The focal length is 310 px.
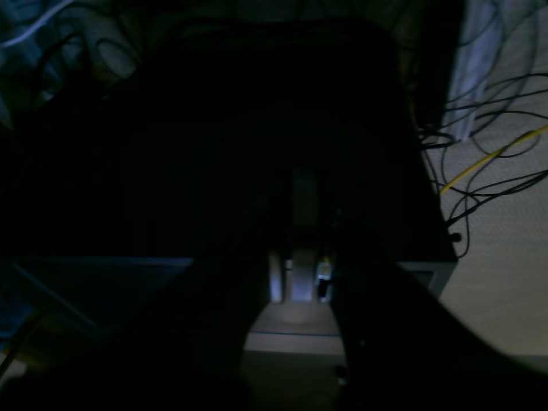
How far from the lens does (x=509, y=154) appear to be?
69.0cm

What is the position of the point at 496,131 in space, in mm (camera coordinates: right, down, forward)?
(506, -167, 661)

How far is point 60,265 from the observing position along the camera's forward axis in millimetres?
298

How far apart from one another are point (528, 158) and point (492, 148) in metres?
0.094

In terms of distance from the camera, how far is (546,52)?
1.773ft

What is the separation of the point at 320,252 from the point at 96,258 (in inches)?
10.09

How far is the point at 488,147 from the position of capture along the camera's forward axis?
2.263ft

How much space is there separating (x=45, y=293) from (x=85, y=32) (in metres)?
0.546

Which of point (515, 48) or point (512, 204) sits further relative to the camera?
point (512, 204)

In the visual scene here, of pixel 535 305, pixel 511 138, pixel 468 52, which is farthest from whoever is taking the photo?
pixel 535 305

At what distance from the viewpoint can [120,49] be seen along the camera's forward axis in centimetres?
65.8

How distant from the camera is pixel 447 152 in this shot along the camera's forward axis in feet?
2.352

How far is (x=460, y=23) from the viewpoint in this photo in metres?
0.465

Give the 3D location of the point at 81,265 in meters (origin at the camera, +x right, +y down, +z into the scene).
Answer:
(-0.170, 0.054, 0.291)

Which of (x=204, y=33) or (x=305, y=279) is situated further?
(x=204, y=33)

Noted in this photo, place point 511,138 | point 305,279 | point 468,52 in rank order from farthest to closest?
point 511,138, point 468,52, point 305,279

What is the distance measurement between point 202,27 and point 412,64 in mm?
405

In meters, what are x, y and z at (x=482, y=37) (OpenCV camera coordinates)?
(0.329, -0.265, 0.461)

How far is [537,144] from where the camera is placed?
0.662 meters

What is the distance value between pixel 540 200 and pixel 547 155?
0.147m

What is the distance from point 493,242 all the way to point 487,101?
47.6 cm

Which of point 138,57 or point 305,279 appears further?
point 138,57

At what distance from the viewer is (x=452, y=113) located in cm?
56.3
